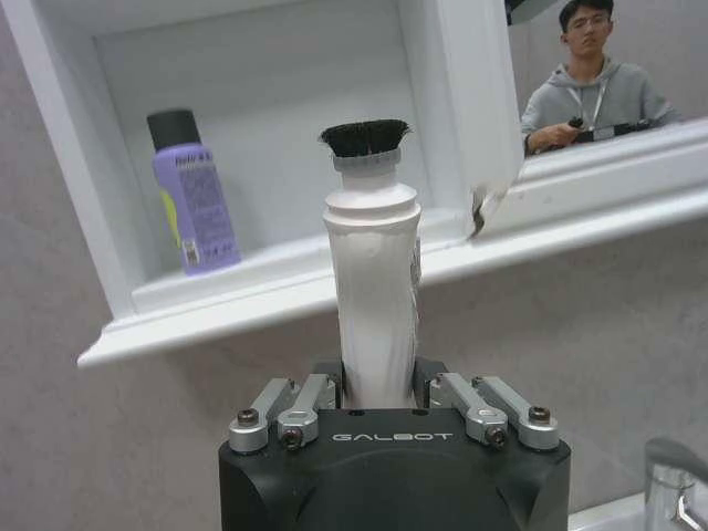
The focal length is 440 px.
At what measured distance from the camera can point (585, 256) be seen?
45.3 centimetres

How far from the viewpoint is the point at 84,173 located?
294mm

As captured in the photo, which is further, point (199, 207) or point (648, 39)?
point (648, 39)

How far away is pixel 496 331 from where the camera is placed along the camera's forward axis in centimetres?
45.5

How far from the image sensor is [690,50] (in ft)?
1.28

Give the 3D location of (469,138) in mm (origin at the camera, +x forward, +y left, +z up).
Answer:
(314, -83, 95)

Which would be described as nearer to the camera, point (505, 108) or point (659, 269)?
point (505, 108)

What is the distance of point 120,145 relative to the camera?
0.36m

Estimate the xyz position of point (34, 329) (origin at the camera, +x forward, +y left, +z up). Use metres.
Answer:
(0.404, 0.299, -0.055)

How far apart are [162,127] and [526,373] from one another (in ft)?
1.38

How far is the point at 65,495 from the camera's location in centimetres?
44.3

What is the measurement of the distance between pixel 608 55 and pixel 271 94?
0.986 ft

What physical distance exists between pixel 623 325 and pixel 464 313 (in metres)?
0.19

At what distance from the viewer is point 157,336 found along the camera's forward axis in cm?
30.1

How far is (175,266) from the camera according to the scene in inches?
15.05

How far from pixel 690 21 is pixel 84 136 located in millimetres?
515

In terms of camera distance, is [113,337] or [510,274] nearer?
[113,337]

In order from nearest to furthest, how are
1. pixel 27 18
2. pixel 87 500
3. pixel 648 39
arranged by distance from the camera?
pixel 27 18 < pixel 648 39 < pixel 87 500

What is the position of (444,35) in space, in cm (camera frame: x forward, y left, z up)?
(30.0, -6.2, 16.3)

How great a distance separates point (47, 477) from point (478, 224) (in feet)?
1.59

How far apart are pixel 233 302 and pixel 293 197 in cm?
13.0

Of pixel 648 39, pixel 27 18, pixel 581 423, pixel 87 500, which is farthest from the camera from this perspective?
pixel 581 423

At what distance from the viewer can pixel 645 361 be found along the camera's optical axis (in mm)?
487
